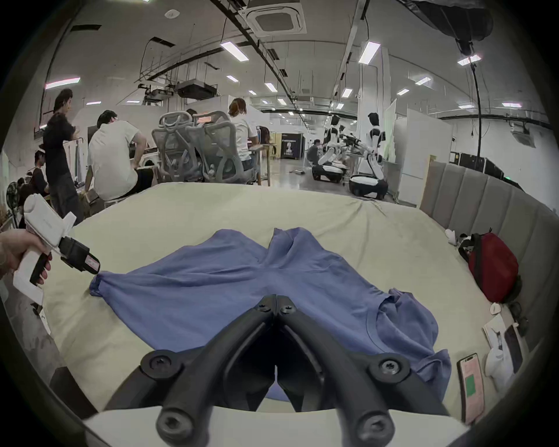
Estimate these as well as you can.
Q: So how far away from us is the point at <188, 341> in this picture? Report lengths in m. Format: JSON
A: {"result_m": 0.19}
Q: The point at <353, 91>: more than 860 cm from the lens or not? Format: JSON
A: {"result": false}
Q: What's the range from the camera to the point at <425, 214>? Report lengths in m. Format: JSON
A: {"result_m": 0.77}
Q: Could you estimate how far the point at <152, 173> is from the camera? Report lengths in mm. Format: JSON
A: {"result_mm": 1349}
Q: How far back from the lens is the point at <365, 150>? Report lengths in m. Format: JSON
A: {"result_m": 2.48}
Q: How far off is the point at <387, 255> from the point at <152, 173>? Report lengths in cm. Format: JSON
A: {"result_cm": 200}
